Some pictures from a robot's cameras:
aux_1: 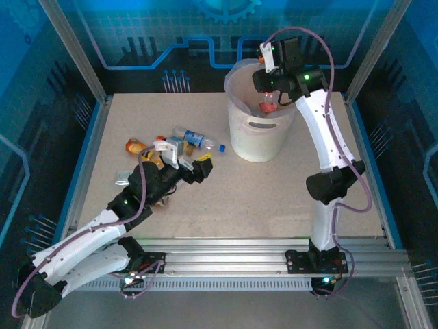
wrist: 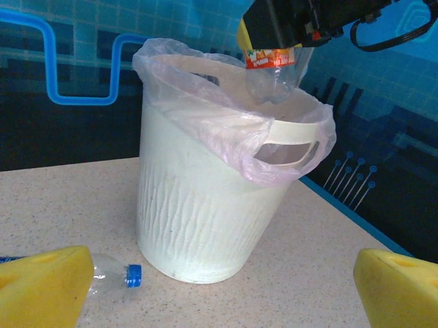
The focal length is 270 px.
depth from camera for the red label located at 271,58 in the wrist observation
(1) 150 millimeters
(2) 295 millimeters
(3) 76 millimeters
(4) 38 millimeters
2
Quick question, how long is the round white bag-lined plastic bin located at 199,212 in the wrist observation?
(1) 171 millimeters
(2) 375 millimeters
2
